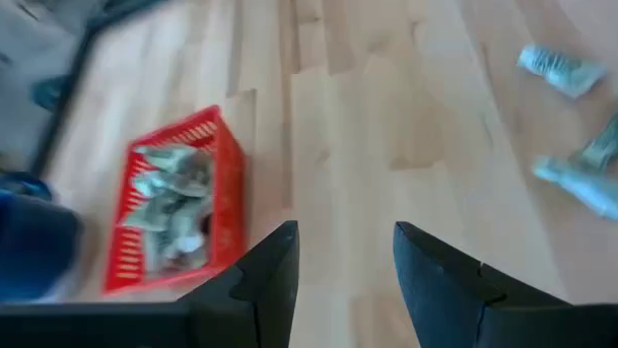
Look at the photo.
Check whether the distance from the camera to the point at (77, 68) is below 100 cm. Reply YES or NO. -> YES
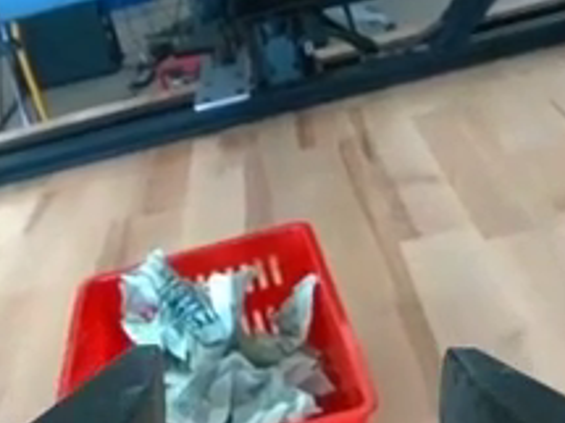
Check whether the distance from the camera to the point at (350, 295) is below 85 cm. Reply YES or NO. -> YES
